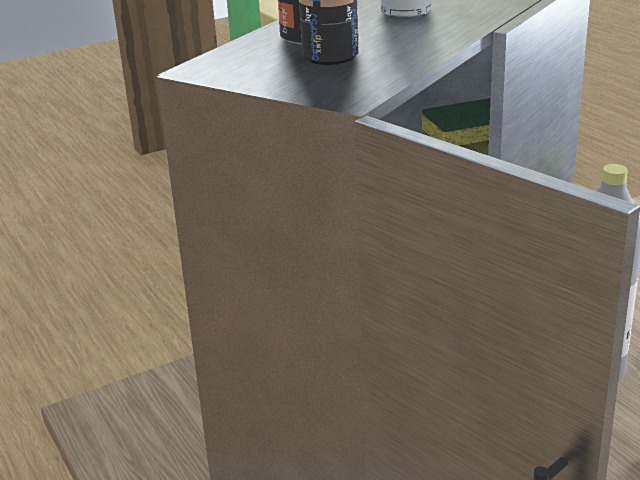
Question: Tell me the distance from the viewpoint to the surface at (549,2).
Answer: I'd estimate 104.0 centimetres.

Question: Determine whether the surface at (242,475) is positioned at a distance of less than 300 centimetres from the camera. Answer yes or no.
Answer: Yes.

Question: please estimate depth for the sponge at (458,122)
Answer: 116.0 centimetres from the camera.

